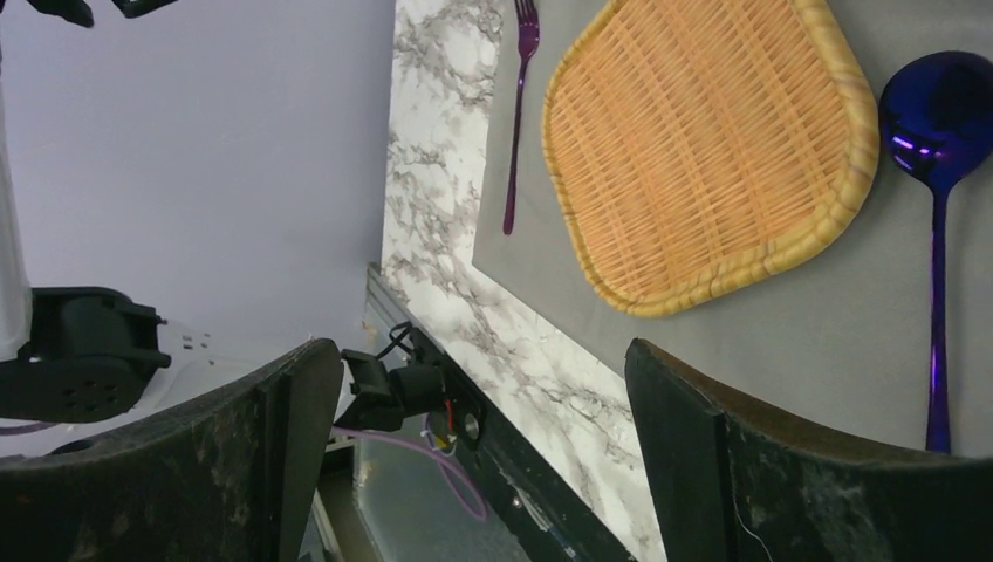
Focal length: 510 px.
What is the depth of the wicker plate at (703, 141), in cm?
31.9
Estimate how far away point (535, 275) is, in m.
0.46
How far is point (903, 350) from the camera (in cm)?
23.0
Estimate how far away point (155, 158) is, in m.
0.64
